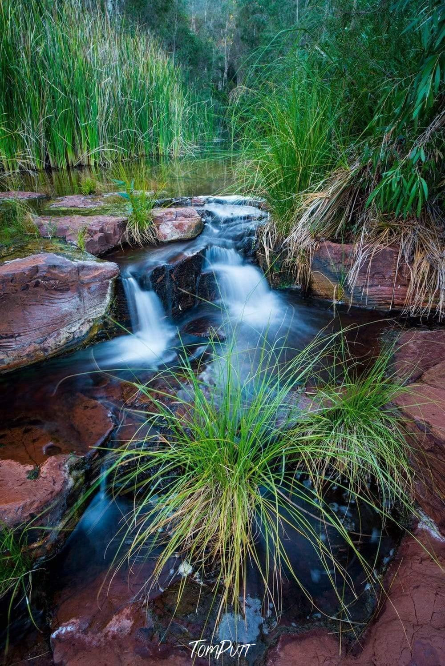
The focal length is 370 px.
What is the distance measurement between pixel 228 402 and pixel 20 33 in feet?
19.6

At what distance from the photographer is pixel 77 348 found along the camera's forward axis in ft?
8.89

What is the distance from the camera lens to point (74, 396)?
7.45ft

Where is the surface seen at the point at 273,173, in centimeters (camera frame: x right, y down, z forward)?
(45, -142, 329)

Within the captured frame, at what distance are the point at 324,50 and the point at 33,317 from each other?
2.99 m

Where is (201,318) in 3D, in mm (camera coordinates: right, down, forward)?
(-178, -122, 3182)

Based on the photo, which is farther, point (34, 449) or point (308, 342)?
point (308, 342)

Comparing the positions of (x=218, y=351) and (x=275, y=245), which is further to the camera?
(x=275, y=245)

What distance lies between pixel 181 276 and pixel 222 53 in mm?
16759

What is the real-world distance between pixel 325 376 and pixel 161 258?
1772 mm

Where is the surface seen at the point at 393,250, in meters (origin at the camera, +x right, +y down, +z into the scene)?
(1.36, -0.66, 2.95)

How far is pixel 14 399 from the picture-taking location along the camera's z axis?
2.24 meters

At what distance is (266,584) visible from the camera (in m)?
1.30

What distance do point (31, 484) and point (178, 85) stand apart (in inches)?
360

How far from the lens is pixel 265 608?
137 cm

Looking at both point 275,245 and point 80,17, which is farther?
point 80,17

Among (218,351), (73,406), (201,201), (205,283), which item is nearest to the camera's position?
(73,406)

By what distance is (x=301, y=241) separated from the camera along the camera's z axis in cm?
320

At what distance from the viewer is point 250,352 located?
2.62 meters

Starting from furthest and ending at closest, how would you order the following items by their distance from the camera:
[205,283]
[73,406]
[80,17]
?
1. [80,17]
2. [205,283]
3. [73,406]

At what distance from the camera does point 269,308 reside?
335cm

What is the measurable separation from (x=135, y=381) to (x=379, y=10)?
123 inches

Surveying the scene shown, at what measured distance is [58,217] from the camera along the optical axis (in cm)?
358
